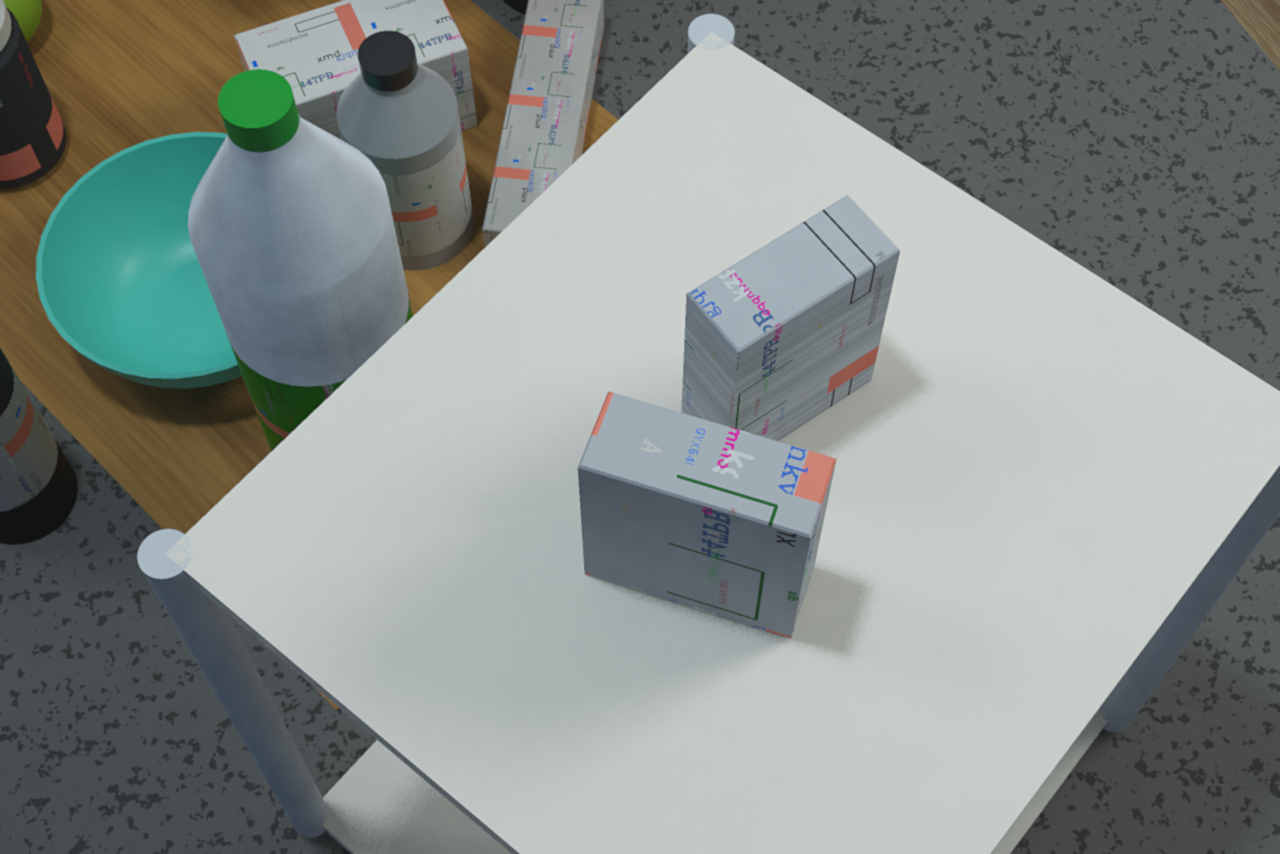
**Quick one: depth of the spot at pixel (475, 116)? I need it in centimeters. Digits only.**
110.1

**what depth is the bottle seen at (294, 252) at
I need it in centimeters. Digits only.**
76.5

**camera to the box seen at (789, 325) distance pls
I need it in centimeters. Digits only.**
57.2

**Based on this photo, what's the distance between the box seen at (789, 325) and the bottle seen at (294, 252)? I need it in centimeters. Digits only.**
27.6

